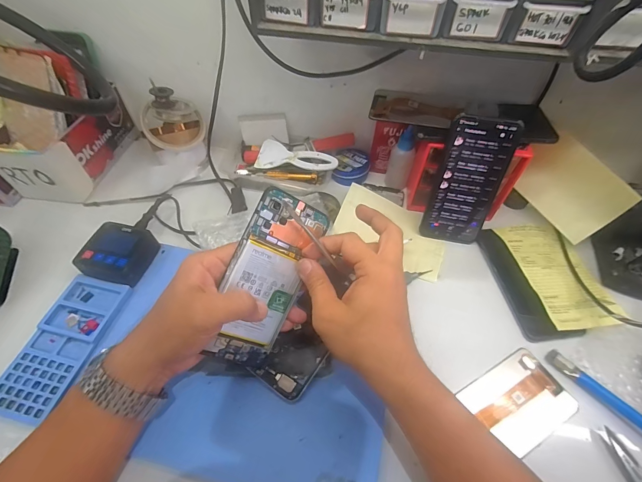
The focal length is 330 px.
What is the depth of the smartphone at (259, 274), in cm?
30.4
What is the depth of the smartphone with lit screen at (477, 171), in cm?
41.3
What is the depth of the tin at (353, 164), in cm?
52.8
